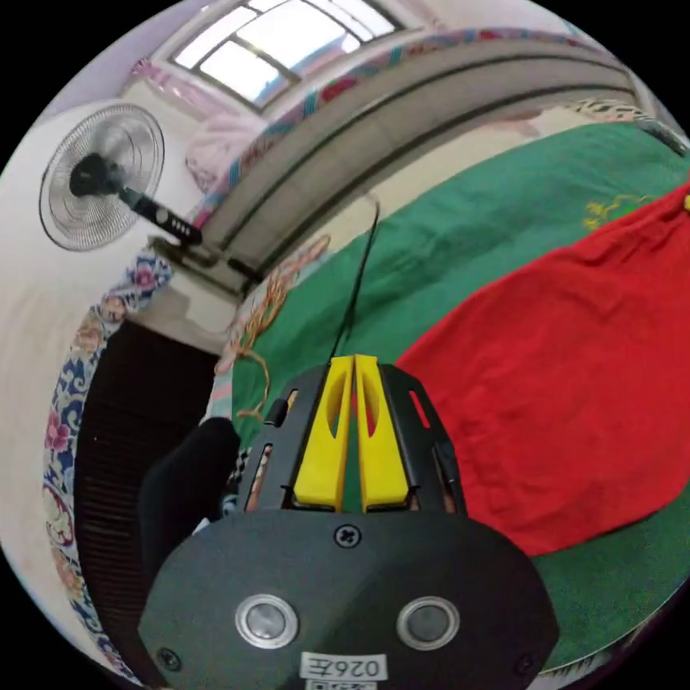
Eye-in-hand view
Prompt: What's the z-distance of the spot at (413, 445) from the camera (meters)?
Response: 0.072 m, roughly.

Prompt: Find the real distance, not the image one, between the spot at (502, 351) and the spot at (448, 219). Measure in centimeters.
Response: Close to 23.3 cm.

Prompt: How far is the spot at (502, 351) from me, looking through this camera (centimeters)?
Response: About 19.1 cm.

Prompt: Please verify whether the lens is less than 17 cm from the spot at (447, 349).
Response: No

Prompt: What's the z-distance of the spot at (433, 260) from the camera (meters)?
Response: It's 0.307 m away.

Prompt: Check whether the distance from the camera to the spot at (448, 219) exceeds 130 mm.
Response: Yes

